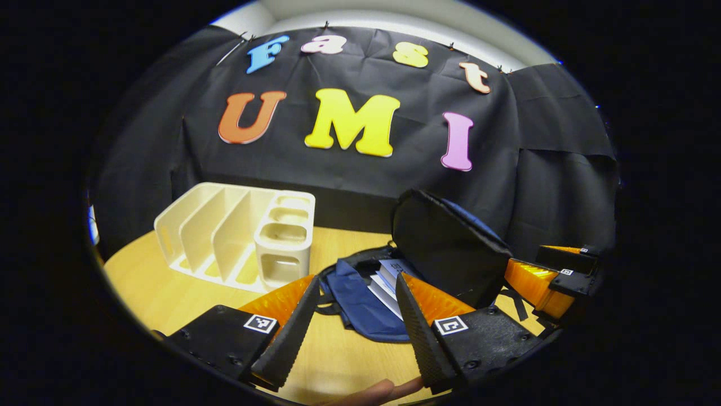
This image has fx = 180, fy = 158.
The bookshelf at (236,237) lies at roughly 349 mm from the camera.
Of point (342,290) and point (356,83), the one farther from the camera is point (356,83).
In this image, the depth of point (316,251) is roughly 502 mm.
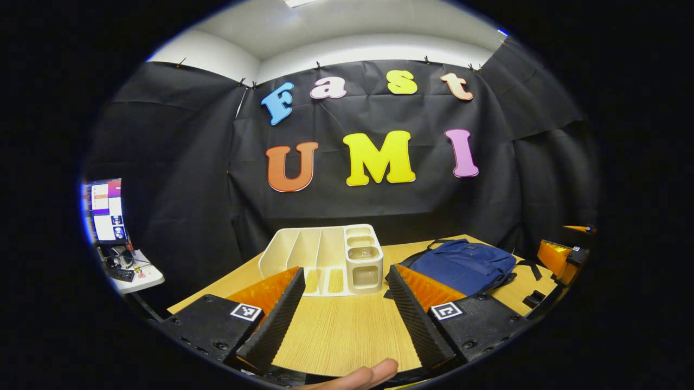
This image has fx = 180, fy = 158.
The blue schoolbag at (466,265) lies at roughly 384 mm from the camera.
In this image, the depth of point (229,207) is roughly 847 mm.
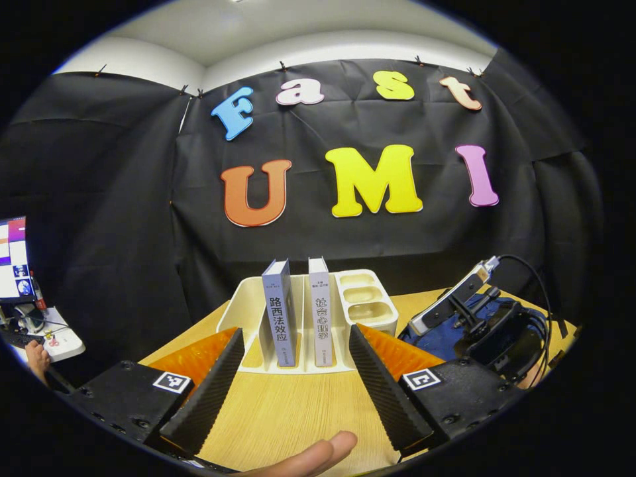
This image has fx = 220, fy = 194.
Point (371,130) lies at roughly 720 mm from the camera.
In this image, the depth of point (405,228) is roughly 713 mm.
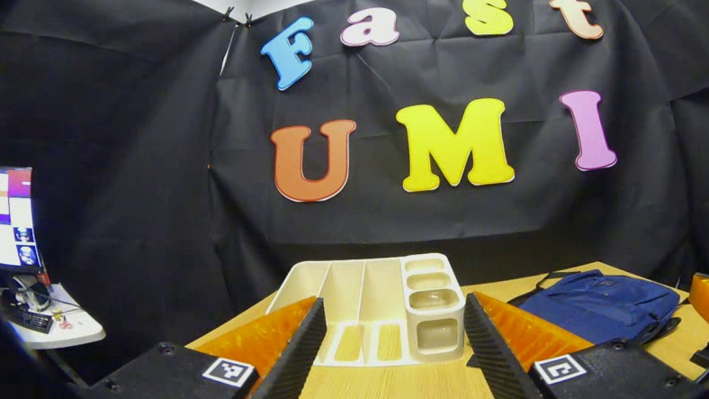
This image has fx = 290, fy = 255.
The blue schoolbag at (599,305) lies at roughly 353 mm from the camera.
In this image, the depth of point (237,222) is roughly 989 mm.
